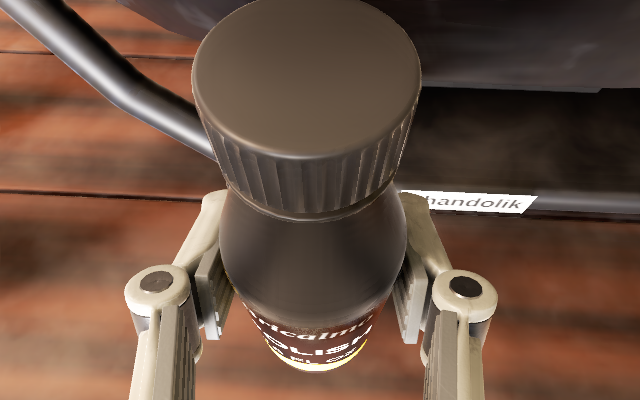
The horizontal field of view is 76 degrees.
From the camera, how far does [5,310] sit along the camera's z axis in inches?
9.29

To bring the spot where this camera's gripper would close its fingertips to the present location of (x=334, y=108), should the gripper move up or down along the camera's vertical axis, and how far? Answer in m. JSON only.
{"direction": "up", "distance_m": 0.026}

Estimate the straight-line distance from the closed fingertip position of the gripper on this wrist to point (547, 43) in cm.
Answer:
11.4

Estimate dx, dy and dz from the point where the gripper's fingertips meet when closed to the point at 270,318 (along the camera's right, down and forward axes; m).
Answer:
(-0.011, 0.015, -0.033)

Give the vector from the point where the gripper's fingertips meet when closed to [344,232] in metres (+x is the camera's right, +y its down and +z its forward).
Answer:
(0.006, -0.008, -0.057)

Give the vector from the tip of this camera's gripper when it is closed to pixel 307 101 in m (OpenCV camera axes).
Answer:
(0.000, -0.028, -0.079)

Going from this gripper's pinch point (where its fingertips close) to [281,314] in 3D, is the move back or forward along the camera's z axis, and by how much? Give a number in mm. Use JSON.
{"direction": "back", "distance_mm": 39}

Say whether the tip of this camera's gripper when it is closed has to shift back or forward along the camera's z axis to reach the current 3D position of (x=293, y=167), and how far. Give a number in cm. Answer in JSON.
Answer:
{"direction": "back", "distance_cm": 8.1}

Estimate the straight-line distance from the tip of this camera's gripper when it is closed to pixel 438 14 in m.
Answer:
0.090

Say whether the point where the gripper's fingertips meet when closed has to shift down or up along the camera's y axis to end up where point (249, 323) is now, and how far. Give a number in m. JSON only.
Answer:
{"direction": "down", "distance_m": 0.055}

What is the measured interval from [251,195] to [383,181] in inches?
0.85

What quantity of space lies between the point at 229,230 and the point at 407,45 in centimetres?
5.5

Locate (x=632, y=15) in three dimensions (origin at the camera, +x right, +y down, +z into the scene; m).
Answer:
(0.104, -0.061, 0.138)

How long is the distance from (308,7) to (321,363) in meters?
0.128

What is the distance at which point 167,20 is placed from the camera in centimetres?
19.2

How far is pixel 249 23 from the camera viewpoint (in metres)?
0.064

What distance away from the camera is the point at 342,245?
81 mm

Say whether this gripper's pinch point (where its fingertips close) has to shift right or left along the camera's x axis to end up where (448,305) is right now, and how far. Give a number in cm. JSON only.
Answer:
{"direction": "right", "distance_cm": 3.1}

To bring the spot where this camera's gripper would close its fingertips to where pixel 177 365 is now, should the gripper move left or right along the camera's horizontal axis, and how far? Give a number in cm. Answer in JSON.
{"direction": "left", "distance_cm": 2.7}

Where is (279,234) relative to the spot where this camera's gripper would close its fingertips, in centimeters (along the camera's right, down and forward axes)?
(-0.6, -0.8, -5.7)
